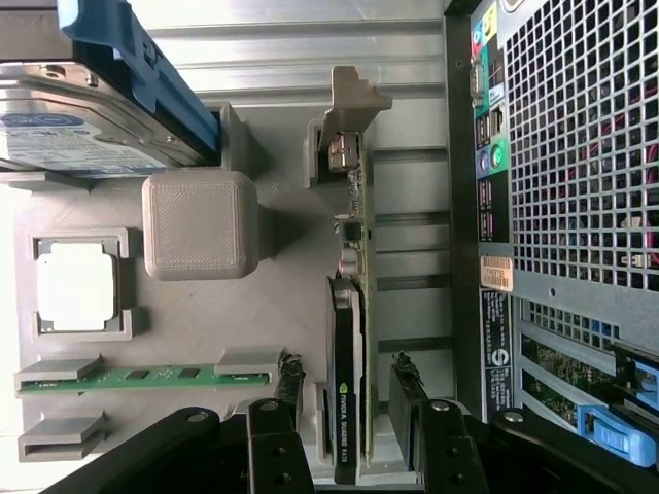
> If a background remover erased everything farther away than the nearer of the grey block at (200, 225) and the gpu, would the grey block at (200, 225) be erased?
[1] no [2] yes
[1] no
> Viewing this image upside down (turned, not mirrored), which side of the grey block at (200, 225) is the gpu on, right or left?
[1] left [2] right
[1] left
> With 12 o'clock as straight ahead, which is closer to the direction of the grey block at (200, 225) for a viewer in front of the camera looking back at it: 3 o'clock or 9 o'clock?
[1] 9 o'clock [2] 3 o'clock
[2] 3 o'clock
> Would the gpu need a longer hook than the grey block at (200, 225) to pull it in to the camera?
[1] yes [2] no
[1] yes
